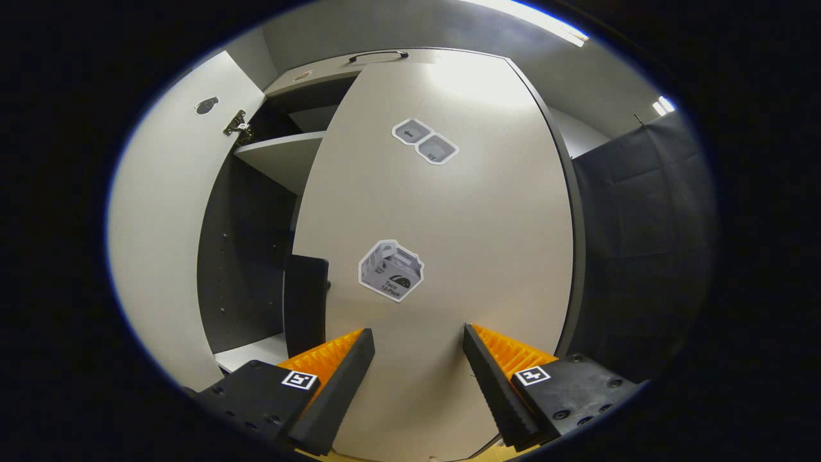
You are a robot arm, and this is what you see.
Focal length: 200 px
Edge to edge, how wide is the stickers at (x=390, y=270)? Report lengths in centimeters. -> 4.4
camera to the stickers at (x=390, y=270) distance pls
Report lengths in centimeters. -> 14.4
